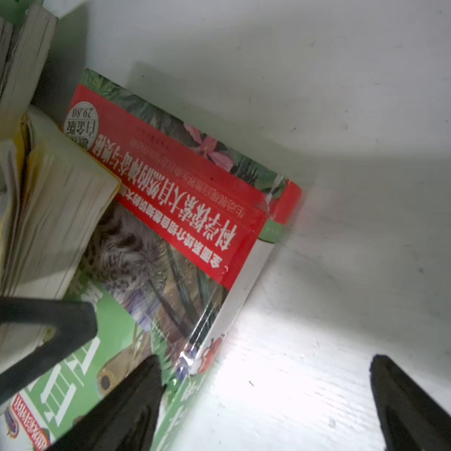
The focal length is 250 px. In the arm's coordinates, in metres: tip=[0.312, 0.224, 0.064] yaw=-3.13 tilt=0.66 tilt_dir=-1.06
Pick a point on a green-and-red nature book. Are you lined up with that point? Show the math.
Green-and-red nature book: at (171, 218)
Going straight down, the gripper lands at: (297, 327)
Error right in the image ≈ -0.066 m
Error up in the image ≈ 0.059 m
Image right, in the arm's axes = (cos(yaw), sin(yaw)) = (cos(-3.13), sin(-3.13)) = (-1.000, -0.012)
Image up, in the arm's axes = (-sin(yaw), cos(yaw)) = (0.012, -1.000)
Move = error right × image right + error up × image up = -0.066 × (-1.000, -0.012) + 0.059 × (0.012, -1.000) = (0.067, -0.058) m
Target = tip + move = (0.312, 0.224) + (0.067, -0.058) = (0.379, 0.166) m
Distance to move = √(0.067² + (-0.058)²) = 0.089 m
Lined up (within 0.02 m)? 0.089 ≥ 0.02, so no
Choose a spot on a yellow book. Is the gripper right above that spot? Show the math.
Yellow book: at (55, 218)
Going straight down, the gripper lands at: (297, 327)
Error right in the image ≈ -0.126 m
Error up in the image ≈ 0.058 m
Image right, in the arm's axes = (cos(yaw), sin(yaw)) = (cos(-3.13), sin(-3.13)) = (-1.000, -0.012)
Image up, in the arm's axes = (-sin(yaw), cos(yaw)) = (0.012, -1.000)
Move = error right × image right + error up × image up = -0.126 × (-1.000, -0.012) + 0.058 × (0.012, -1.000) = (0.127, -0.056) m
Target = tip + move = (0.312, 0.224) + (0.127, -0.056) = (0.439, 0.168) m
Distance to move = √(0.127² + (-0.056)²) = 0.139 m
Lined up (within 0.02 m)? 0.139 ≥ 0.02, so no
